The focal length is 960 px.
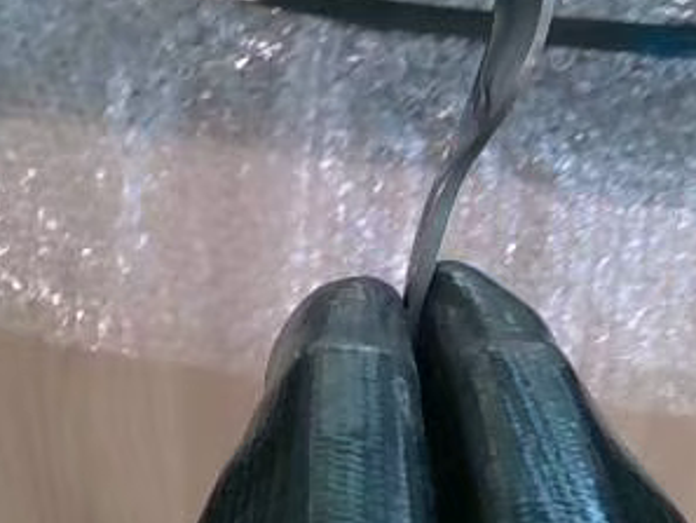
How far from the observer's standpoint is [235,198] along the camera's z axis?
1.165 feet

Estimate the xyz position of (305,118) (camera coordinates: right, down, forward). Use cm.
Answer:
(-1.6, -5.2, 34.1)

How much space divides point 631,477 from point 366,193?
0.29 m

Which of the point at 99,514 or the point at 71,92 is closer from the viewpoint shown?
the point at 71,92

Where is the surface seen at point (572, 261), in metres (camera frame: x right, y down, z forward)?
(0.083, 0.000, 0.353)

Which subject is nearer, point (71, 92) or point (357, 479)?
point (357, 479)

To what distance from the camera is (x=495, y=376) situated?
0.237 feet

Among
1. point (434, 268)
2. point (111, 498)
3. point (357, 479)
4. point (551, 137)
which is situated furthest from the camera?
point (111, 498)

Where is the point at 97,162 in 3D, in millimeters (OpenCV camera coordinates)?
(-98, -38, 366)

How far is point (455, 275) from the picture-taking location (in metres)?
0.09

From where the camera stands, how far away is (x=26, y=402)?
54.0 centimetres

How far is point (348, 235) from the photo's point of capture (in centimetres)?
35.4

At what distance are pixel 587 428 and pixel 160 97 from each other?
30.9 centimetres

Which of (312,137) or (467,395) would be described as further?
(312,137)

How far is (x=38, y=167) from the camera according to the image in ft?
1.22

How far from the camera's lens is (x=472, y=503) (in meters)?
0.07

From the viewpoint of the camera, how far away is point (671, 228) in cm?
34.4

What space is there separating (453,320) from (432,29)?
0.855ft

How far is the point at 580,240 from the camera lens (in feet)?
1.15

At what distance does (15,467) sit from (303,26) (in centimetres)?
36.8

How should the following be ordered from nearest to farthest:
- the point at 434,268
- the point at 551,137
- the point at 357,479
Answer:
1. the point at 357,479
2. the point at 434,268
3. the point at 551,137

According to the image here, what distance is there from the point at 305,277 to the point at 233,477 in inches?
11.35
